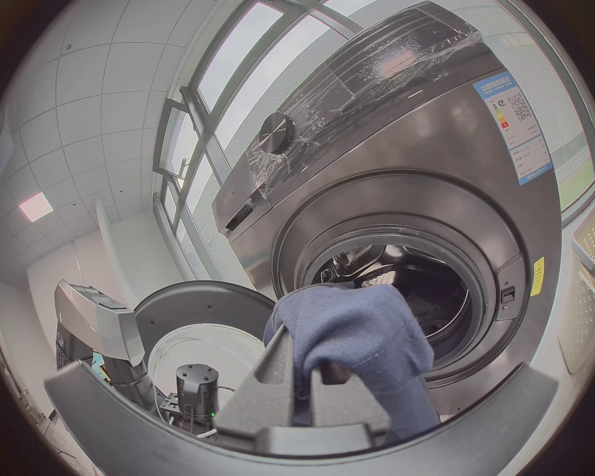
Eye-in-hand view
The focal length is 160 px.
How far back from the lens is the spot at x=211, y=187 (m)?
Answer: 1.70
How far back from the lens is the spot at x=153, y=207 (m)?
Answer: 3.08
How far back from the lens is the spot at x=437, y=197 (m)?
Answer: 0.13
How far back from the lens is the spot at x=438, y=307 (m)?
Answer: 0.26
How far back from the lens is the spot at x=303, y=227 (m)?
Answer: 0.25
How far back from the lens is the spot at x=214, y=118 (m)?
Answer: 1.27
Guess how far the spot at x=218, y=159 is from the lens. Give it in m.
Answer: 1.36
